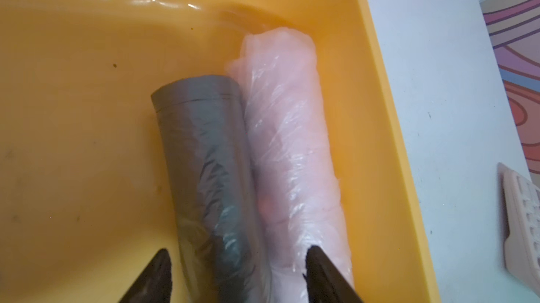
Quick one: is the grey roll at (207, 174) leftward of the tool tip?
yes
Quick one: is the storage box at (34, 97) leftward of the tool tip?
yes
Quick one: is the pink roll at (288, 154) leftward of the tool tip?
no
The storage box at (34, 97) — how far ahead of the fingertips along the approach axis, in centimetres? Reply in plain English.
Ignoring sideways offset, the storage box at (34, 97) is ahead of the fingertips along the gripper's axis by 5 centimetres.
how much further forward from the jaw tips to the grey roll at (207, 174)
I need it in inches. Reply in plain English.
Counting only the direction the gripper points, the grey roll at (207, 174) is ahead of the jaw tips by 1 inch.
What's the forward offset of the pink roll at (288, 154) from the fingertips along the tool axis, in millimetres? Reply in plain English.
The approach-axis offset between the TCP and the pink roll at (288, 154) is 45 millimetres.
